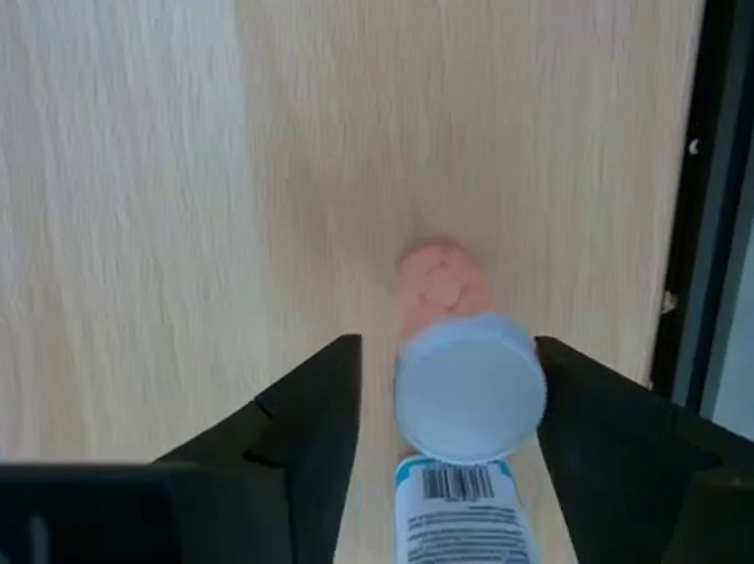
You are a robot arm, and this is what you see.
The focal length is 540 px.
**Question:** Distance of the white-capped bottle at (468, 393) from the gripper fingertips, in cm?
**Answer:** 1.7 centimetres

